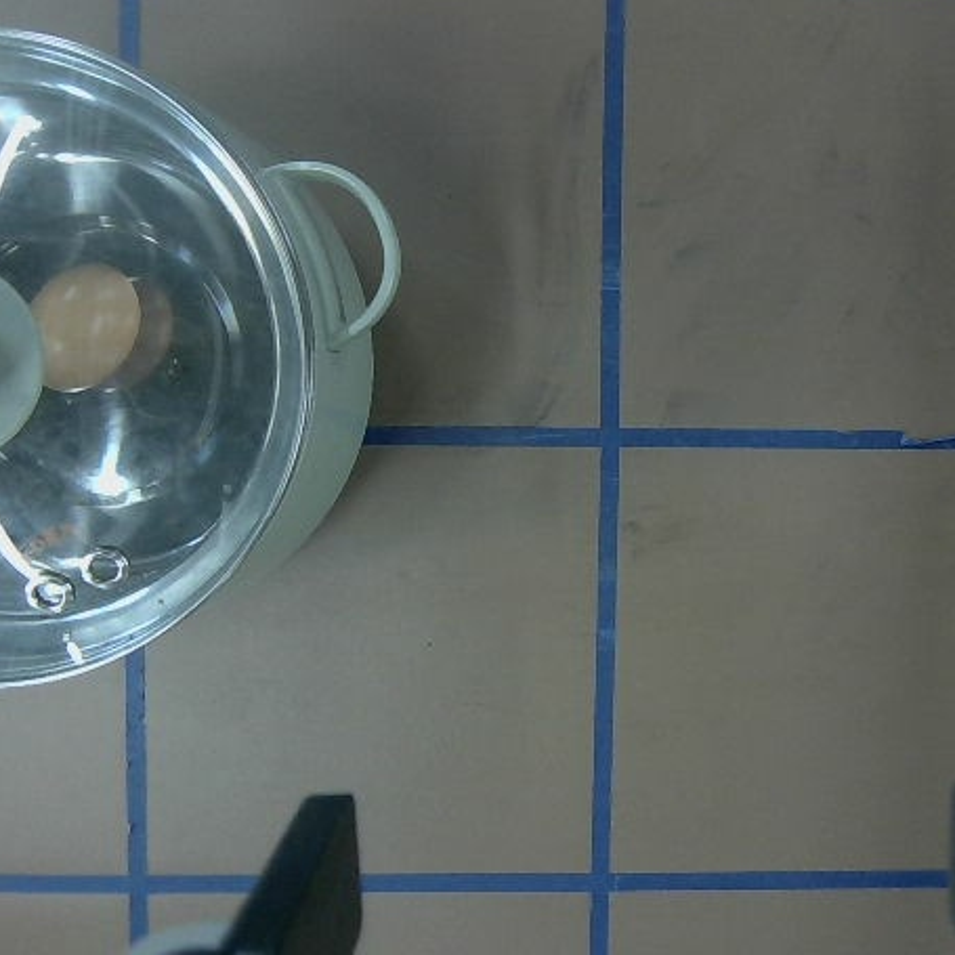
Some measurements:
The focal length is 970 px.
Input: What is the Euclidean distance from the gripper fingertips to the pot seen at (137, 320)?
Output: Around 35.3 centimeters.
